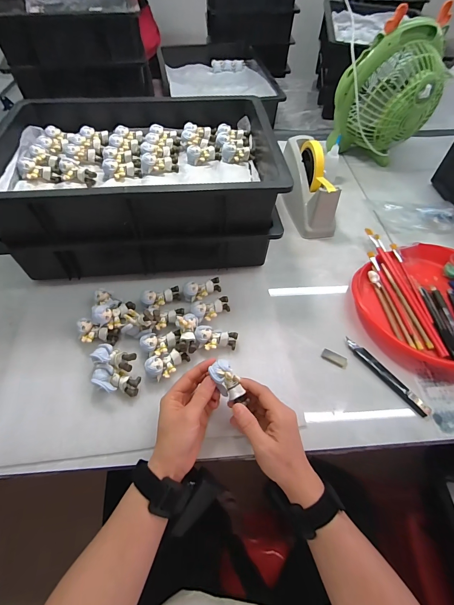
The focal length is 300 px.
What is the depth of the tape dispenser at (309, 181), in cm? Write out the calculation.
Opposite edges: (310, 136), (308, 239)
True size parallel to the image plane ≈ 21.0 cm
Apparent size = √((310 − 308)² + (239 − 136)²) = 103 px
Depth = focal length × true size ÷ apparent size = 300 × 21.0 ÷ 103 = 61.2 cm
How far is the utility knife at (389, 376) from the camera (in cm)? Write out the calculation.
Opposite edges: (346, 338), (428, 415)
True size parallel to the image plane ≈ 16.3 cm
Apparent size = √((428 − 346)² + (415 − 338)²) = 112 px
Depth = focal length × true size ÷ apparent size = 300 × 16.3 ÷ 112 = 43.7 cm
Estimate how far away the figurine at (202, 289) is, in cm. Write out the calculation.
Opposite edges: (183, 294), (220, 286)
True size parallel to the image plane ≈ 6.4 cm
Apparent size = √((220 − 183)² + (294 − 286)²) = 38 px
Depth = focal length × true size ÷ apparent size = 300 × 6.4 ÷ 38 = 50.5 cm
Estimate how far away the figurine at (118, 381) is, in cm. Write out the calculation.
Opposite edges: (92, 372), (138, 390)
True size parallel to the image plane ≈ 6.8 cm
Apparent size = √((138 − 92)² + (390 − 372)²) = 49 px
Depth = focal length × true size ÷ apparent size = 300 × 6.8 ÷ 49 = 41.6 cm
